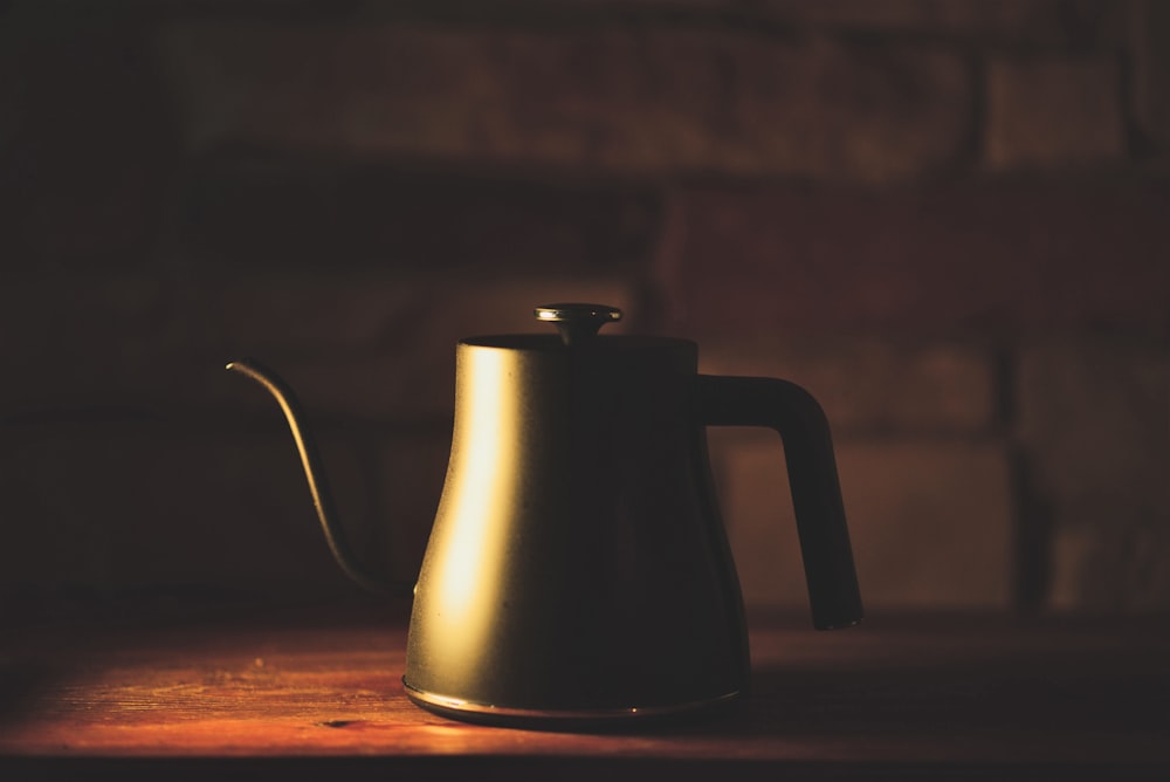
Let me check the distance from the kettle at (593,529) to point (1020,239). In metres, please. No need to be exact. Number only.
0.5
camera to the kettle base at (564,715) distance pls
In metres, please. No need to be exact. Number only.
1.0
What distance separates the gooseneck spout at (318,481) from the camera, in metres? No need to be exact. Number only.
1.1
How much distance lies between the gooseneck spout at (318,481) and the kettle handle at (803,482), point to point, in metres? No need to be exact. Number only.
0.2
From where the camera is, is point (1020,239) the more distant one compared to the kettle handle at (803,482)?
Yes.
